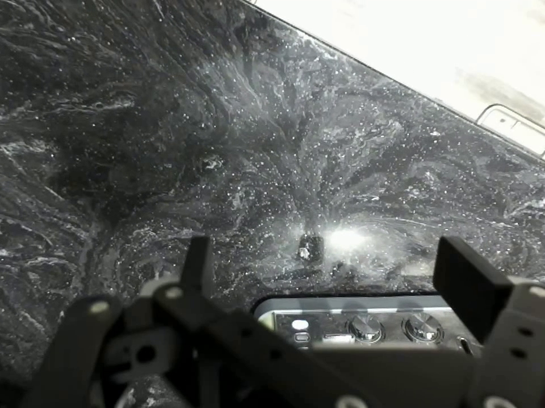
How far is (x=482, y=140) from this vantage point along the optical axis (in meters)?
0.387

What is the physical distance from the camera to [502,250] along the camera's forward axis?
0.452 metres

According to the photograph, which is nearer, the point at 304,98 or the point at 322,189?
the point at 304,98

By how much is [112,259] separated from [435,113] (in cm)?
33.9

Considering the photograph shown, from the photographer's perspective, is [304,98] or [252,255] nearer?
[304,98]

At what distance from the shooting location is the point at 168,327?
108mm

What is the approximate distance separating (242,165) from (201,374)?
293 mm

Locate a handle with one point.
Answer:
(338,339)

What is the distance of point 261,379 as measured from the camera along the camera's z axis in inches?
3.08

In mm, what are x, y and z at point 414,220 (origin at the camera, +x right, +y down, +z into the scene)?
(141, 17, 426)

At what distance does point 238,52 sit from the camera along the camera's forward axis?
329mm

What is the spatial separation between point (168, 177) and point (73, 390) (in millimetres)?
314

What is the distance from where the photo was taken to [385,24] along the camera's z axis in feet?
1.082

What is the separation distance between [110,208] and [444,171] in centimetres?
31.8

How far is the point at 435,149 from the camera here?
0.388m

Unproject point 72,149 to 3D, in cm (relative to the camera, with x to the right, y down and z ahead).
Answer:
(-17.8, -4.9, 36.1)

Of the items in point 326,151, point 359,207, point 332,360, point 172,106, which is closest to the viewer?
point 332,360

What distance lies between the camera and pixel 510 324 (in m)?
0.097
